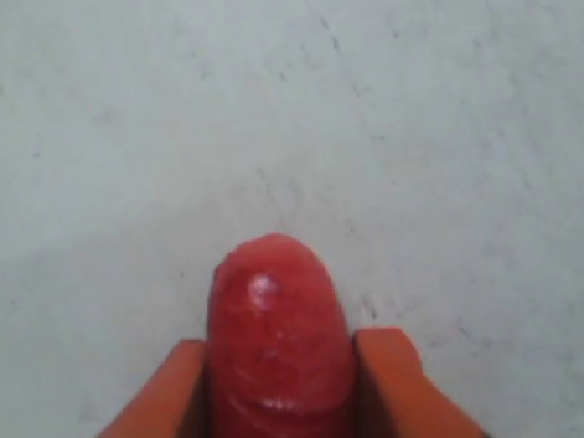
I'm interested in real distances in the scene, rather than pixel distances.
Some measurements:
Q1. From pixel (29,405), how far is pixel (9,277)?
A1. About 0.028 m.

Q2. From pixel (94,405), how far is pixel (26,359)?
A2. About 0.018 m.

Q3. From pixel (293,351), how far is pixel (19,433)?
A3. About 0.073 m.

Q4. What's the depth to pixel (94,405)?
A4. Somewhere near 0.131 m.

Q5. Would pixel (293,351) be more than 0.04 m from the camera in this shot?
A5. Yep.

Q6. distance camera pixel (29,405)
A6. Close to 0.132 m.

